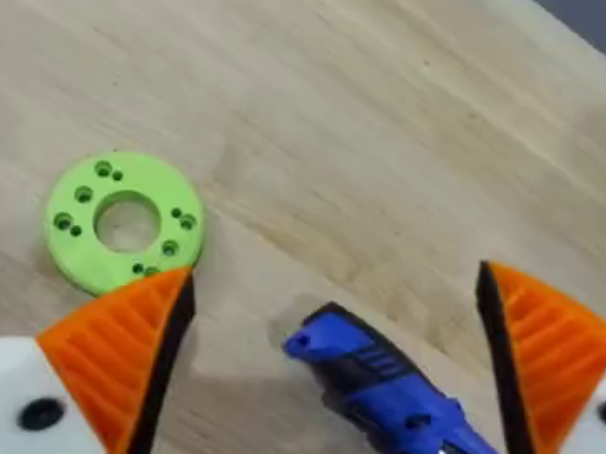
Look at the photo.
Prompt: Estimate how far from the lens the spot at pixel column 162, row 259 is. Round it. Use a full sentence.
Response: Seen from the camera, the spot at pixel column 162, row 259 lies at a depth of 14 inches.

Prompt: Checking: how far is the spot at pixel column 441, row 15 from the spot at pixel column 439, row 396? Round it. Use a full sentence.
Response: From the spot at pixel column 441, row 15 to the spot at pixel column 439, row 396 it is 12 inches.

Prompt: How far does the camera sit from the spot at pixel column 252, row 70? Round it. Use a full sentence.
Response: As far as I can tell, the spot at pixel column 252, row 70 is 17 inches from the camera.

Prompt: Distance of the spot at pixel column 441, row 15 from the lens? Round it. Use a full sentence.
Response: Seen from the camera, the spot at pixel column 441, row 15 lies at a depth of 19 inches.

Prompt: Guess how far the spot at pixel column 90, row 105 is from the lens. Round it. Use a full sentence.
Response: The spot at pixel column 90, row 105 has a depth from the camera of 15 inches.

